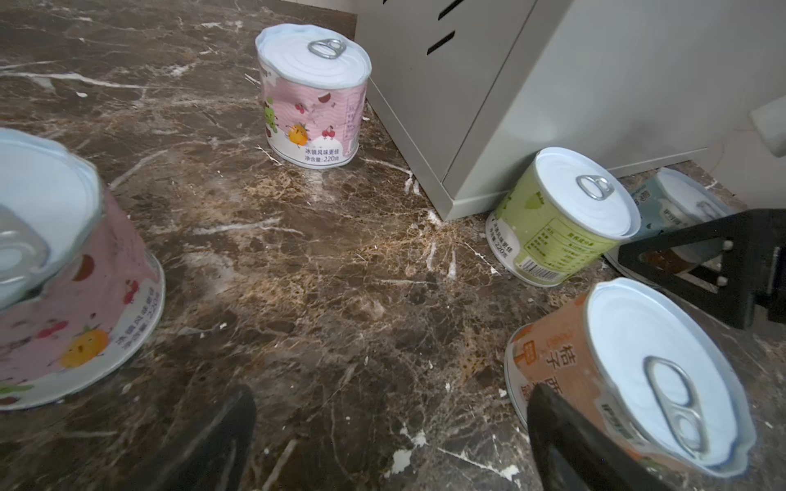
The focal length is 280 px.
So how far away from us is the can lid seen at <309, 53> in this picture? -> 7.2 in
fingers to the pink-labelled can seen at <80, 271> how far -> 4.2 in
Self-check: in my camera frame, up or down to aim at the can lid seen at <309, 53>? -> Up
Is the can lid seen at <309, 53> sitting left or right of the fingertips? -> Left
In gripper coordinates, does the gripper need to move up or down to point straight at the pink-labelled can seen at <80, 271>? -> Up
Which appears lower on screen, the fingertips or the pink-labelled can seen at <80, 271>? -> The fingertips
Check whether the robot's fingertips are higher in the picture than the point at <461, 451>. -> Yes
